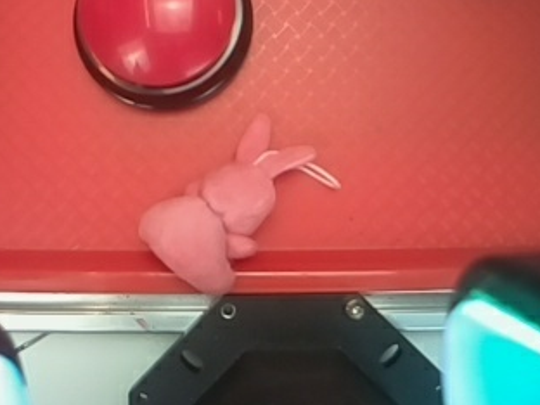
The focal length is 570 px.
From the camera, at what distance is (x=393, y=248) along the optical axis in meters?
0.291

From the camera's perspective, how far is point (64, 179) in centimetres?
27.8

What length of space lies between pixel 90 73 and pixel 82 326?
12.4cm

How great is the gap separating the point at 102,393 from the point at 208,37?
17.9cm

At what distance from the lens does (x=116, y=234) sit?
281mm

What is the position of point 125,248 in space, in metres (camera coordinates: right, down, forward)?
(-0.071, 0.023, 0.282)

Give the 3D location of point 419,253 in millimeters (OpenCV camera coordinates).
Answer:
(74, 26, 289)

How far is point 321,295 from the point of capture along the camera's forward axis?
273 millimetres

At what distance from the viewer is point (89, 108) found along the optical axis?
278 millimetres

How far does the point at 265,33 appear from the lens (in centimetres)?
28.2

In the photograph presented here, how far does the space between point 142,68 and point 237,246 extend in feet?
0.302

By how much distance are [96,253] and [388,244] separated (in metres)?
0.145

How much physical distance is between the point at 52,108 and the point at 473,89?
0.699 feet

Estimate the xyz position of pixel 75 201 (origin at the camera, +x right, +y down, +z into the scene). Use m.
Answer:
(-0.096, 0.000, 0.279)

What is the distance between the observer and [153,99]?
10.31 inches

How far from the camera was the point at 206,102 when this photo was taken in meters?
0.281

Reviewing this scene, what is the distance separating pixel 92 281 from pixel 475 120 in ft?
0.673

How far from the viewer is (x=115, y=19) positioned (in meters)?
0.242
